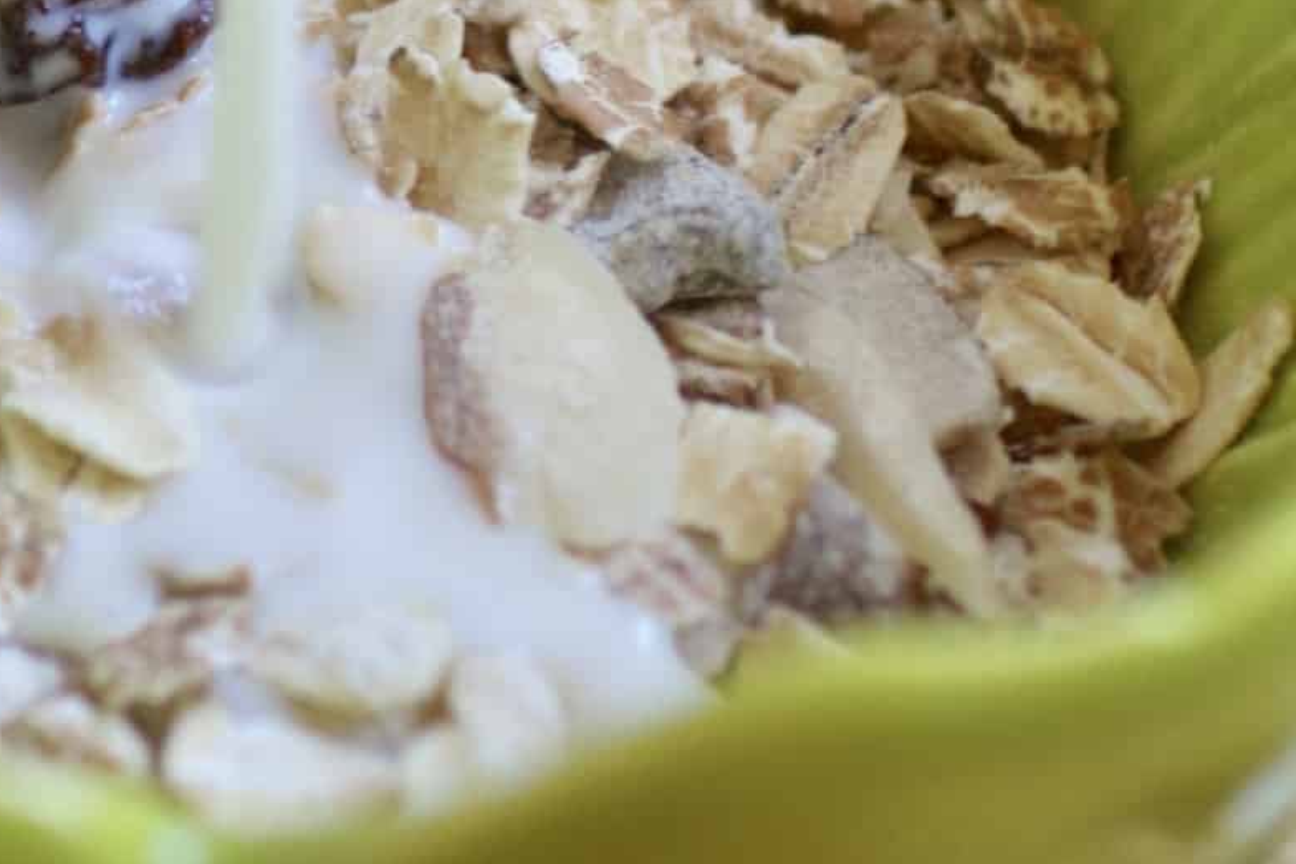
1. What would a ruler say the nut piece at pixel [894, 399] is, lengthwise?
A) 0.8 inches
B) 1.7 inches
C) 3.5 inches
A) 0.8 inches
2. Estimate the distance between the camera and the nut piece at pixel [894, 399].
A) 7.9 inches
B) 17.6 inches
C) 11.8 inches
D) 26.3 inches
C) 11.8 inches
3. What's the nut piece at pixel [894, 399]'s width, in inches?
0.3 inches
